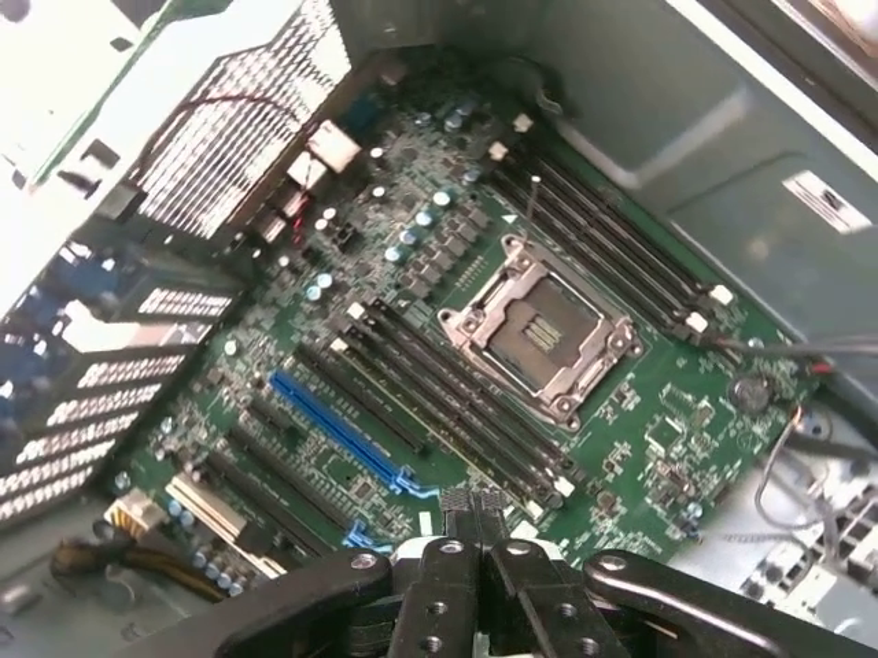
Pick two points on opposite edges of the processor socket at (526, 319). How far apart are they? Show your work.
Real size ≈ 8.4 cm
Endpoints: (484, 285), (600, 380)
Size in the image = √((600 - 484)² + (380 - 285)²) = 150 px
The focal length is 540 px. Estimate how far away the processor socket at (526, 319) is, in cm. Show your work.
Depth = focal length × real size / size in the image = 540 × 8.4 / 150 = 30.2 cm
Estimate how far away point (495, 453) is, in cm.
30.5
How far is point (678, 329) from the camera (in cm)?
29.0
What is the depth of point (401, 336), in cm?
30.8
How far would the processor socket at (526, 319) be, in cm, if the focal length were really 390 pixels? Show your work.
Depth = focal length × real size / size in the image = 390 × 8.4 / 150 = 21.8 cm
